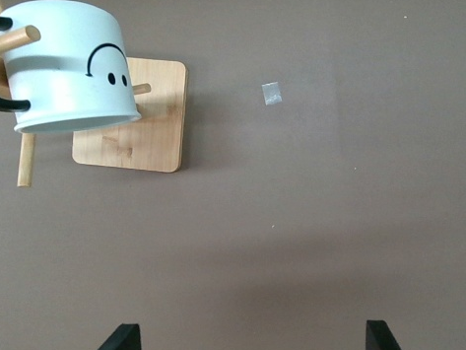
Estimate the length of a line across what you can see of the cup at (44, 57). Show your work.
Physical size ~ 10.1 cm
Edge pixels: (36, 1), (55, 131)
Size in the image = sqrt((55 - 36)**2 + (131 - 1)**2) = 131 px
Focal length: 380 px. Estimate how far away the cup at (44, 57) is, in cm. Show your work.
Depth = focal length * physical size / size in the image = 380 * 10.1 / 131 = 29.3 cm
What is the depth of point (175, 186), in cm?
56.9
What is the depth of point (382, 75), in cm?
54.4
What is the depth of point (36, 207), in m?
0.581
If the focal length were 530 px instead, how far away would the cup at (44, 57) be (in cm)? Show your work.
Depth = focal length * physical size / size in the image = 530 * 10.1 / 131 = 40.9 cm
